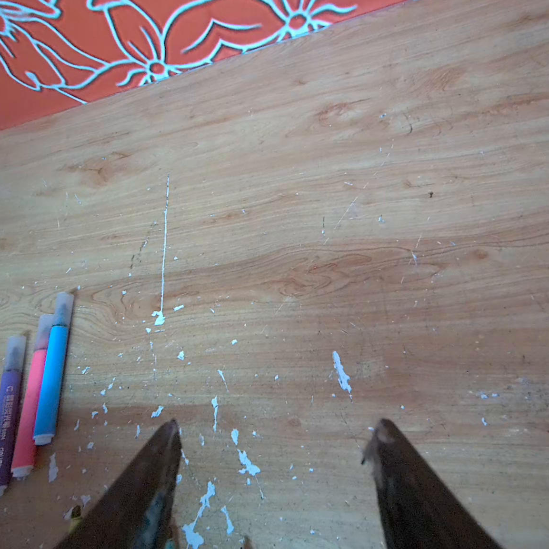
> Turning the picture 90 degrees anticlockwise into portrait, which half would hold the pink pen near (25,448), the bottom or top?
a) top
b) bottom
b
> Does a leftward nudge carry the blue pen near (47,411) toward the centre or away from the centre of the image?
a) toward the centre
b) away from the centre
b
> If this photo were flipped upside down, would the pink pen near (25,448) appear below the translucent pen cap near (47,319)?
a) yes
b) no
b
